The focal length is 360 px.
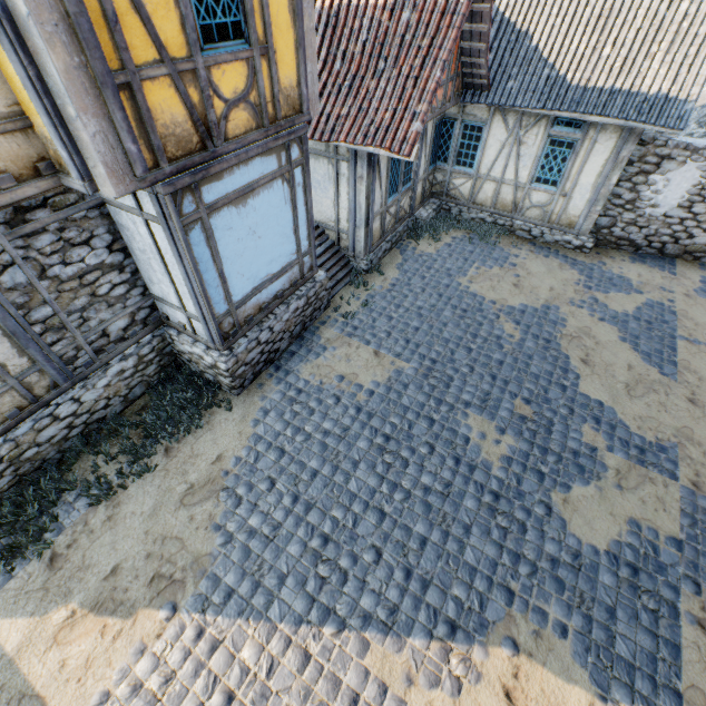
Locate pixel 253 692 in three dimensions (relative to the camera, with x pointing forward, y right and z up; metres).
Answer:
(4.22, -1.18, -4.01)

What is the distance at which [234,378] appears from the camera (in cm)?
674

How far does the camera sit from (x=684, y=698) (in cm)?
422

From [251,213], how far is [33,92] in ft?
9.18

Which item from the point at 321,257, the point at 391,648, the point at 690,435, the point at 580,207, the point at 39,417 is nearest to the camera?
the point at 391,648

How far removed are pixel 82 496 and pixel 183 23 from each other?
657cm

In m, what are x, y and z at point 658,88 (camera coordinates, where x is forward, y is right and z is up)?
(8.11, 6.96, 6.02)

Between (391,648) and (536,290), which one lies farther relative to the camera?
(536,290)

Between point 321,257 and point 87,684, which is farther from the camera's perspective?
point 321,257

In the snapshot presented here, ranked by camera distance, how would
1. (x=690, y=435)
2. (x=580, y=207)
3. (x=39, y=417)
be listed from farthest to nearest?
1. (x=580, y=207)
2. (x=690, y=435)
3. (x=39, y=417)

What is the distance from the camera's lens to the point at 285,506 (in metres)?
5.68

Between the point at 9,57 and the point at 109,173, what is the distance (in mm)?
1095

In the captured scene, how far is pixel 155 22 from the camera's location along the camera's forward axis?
3.75 metres

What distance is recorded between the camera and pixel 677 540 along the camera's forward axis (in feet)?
17.7

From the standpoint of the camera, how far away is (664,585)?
16.4 feet

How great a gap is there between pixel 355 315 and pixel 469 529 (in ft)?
17.1

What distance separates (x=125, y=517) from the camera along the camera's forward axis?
5537mm

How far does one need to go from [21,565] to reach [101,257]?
15.2ft

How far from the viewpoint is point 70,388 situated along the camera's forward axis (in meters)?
5.95

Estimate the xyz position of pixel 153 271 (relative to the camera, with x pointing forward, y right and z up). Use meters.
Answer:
(5.97, -3.34, 1.37)

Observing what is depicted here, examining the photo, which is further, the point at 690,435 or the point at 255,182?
the point at 690,435

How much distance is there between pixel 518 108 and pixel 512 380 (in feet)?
23.9

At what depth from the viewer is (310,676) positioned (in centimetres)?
432
